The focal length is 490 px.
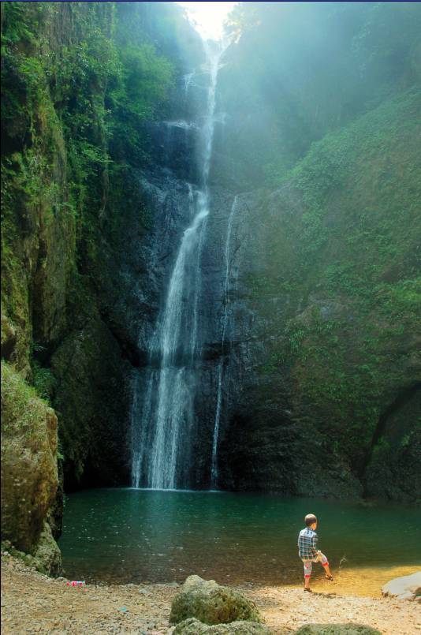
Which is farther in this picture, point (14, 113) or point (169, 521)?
point (169, 521)

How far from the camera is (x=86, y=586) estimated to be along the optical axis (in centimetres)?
654

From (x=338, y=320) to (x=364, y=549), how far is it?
852 cm

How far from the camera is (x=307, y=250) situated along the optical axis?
1864 centimetres

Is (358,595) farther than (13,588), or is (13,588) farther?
(358,595)

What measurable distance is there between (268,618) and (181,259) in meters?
15.4

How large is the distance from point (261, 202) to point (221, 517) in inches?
523

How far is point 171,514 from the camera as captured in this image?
12023mm

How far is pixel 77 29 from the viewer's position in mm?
14938

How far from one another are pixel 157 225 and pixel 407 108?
10.9m

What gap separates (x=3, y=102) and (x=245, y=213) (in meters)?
13.5

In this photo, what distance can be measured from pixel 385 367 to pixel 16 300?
11.2 metres

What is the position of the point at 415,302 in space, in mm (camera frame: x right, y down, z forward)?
(6436, -469, 15273)

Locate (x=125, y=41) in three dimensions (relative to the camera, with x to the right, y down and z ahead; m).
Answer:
(-4.17, -13.59, 24.00)

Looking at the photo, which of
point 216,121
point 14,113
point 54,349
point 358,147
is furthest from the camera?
point 216,121

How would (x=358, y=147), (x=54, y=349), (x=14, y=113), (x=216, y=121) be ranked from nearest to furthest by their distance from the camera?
(x=14, y=113) < (x=54, y=349) < (x=358, y=147) < (x=216, y=121)

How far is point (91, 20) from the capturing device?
16.3 meters

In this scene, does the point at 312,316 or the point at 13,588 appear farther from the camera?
the point at 312,316

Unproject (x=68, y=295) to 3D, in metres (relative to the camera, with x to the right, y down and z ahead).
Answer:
(-4.78, -0.74, 16.38)

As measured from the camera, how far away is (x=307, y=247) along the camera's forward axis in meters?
18.7

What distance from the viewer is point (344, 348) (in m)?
16.3

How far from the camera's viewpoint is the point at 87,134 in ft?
54.9

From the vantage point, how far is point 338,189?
19.2 m
